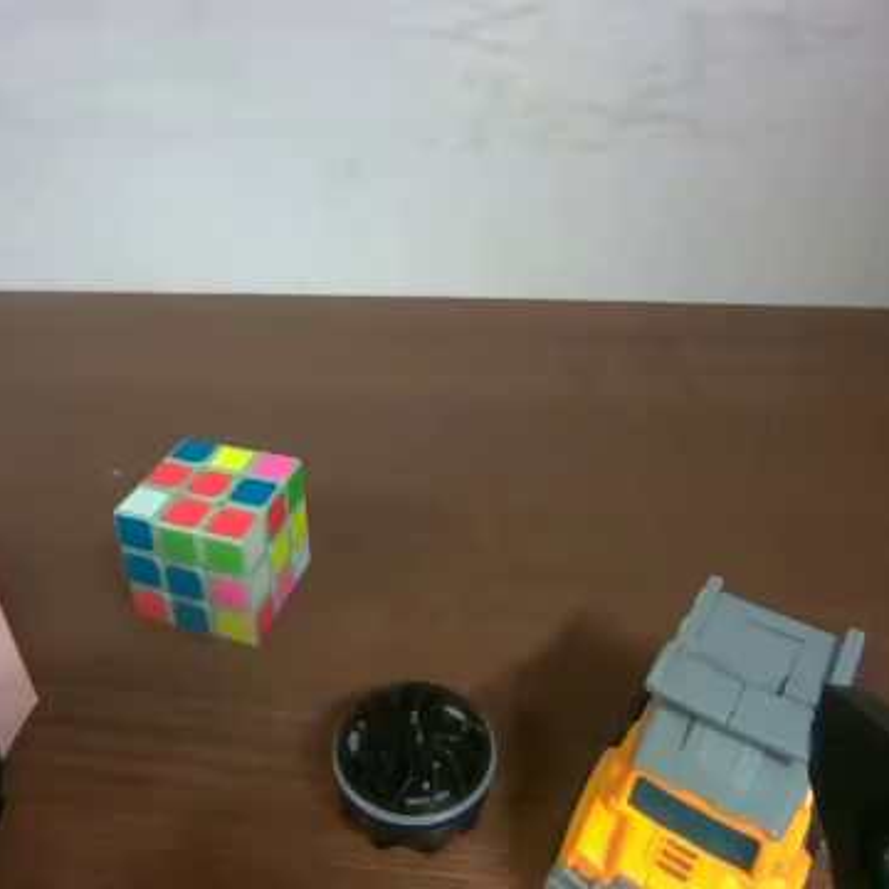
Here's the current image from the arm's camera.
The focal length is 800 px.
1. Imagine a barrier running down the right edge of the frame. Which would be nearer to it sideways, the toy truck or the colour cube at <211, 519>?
The toy truck.
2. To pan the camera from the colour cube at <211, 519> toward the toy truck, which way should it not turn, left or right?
Left.
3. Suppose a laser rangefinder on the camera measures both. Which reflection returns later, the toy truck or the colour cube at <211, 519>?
The colour cube.
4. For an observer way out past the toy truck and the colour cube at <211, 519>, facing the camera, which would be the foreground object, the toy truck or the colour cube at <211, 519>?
The colour cube.
